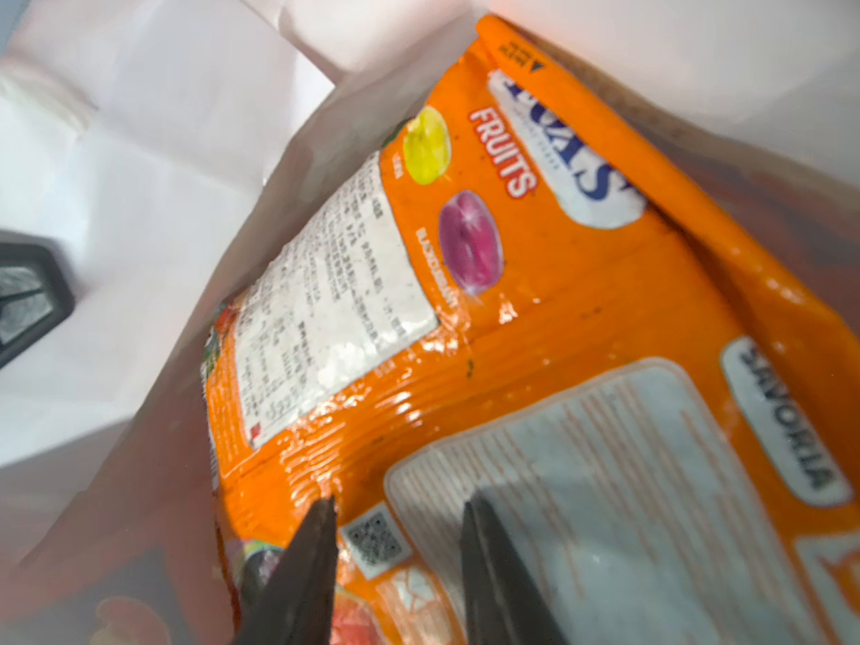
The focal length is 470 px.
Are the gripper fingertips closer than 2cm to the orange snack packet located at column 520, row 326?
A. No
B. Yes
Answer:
A.
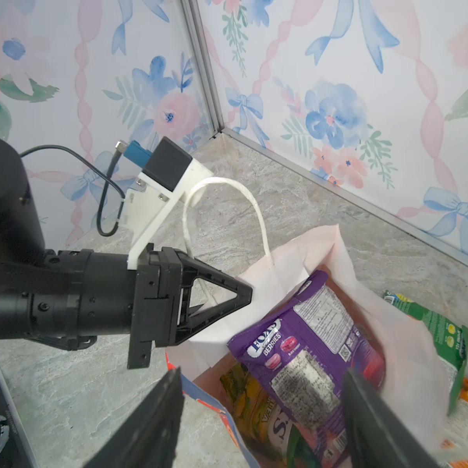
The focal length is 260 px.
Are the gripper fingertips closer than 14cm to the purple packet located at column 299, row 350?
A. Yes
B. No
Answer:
B.
